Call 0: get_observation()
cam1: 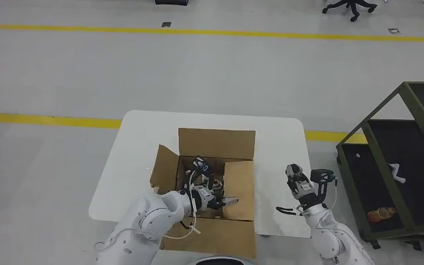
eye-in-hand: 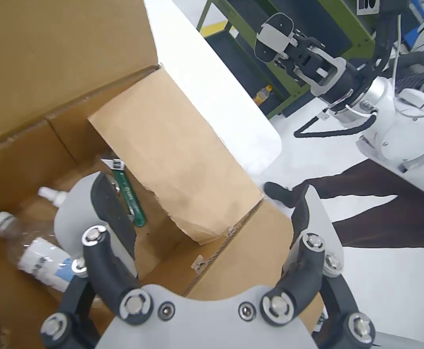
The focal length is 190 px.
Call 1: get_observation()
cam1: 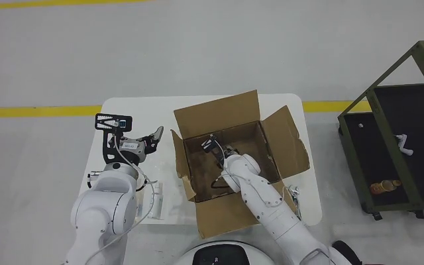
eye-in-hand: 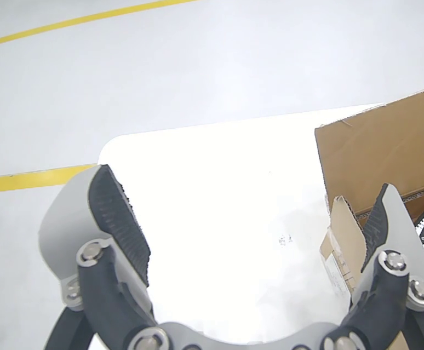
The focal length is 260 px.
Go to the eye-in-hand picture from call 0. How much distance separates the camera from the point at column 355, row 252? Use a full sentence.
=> From the lens, the point at column 355, row 252 is about 154.6 cm away.
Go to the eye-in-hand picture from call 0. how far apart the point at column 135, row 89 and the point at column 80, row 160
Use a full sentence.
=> Taking depth into account, the point at column 135, row 89 and the point at column 80, row 160 are 15.4 cm apart.
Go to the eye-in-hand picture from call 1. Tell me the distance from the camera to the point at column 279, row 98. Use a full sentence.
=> Relative to the camera, the point at column 279, row 98 sits at a depth of 136.8 cm.
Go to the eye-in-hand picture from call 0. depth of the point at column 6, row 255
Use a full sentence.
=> The distance between the lens and the point at column 6, row 255 is 21.1 cm.
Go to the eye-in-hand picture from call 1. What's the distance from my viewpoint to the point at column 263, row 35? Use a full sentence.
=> Measured from the camera, the point at column 263, row 35 is 162.1 cm away.
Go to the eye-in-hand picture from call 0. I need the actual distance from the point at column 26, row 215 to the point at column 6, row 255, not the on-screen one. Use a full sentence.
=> In the real scene, the point at column 26, row 215 and the point at column 6, row 255 are separated by 6.5 cm, point to point.
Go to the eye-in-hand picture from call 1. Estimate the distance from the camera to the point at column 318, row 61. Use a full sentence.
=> The distance between the lens and the point at column 318, row 61 is 143.1 cm.
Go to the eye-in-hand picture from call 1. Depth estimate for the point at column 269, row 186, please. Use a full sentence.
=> Seen from the camera, the point at column 269, row 186 lies at a depth of 50.5 cm.
